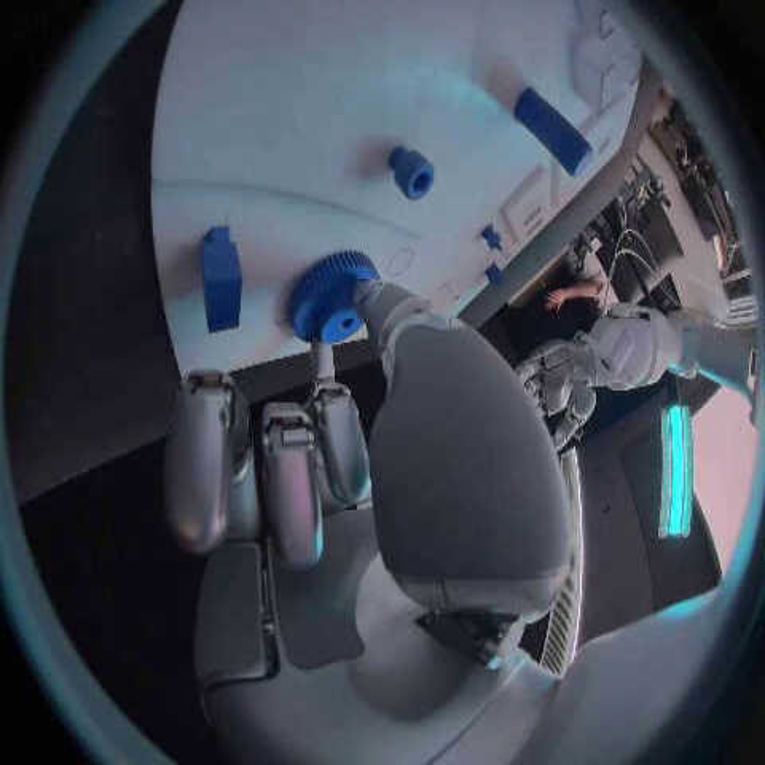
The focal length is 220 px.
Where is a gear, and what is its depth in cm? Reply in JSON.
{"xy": [330, 297], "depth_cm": 12.6}
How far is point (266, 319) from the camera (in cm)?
12.1
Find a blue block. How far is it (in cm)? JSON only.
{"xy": [222, 276], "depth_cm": 5.6}
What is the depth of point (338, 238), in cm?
10.3
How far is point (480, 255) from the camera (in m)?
0.22
